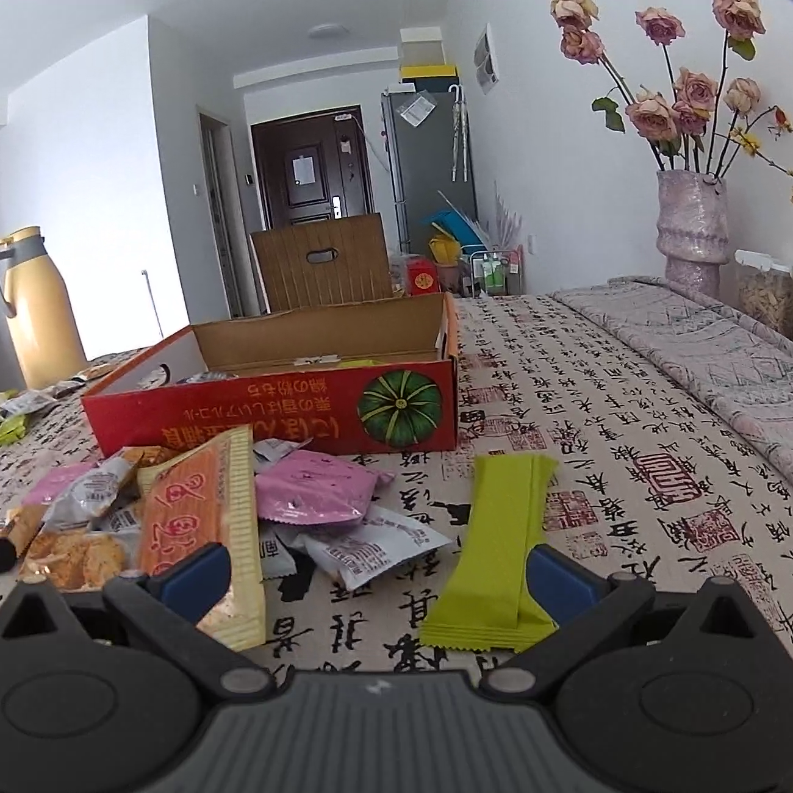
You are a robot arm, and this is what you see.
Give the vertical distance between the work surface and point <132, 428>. 0.036 m
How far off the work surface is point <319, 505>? 0.030 m
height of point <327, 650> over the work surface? 0.000 m
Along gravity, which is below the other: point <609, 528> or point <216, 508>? point <609, 528>
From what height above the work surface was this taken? 0.167 m
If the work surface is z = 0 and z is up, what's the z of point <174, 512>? 0.033 m
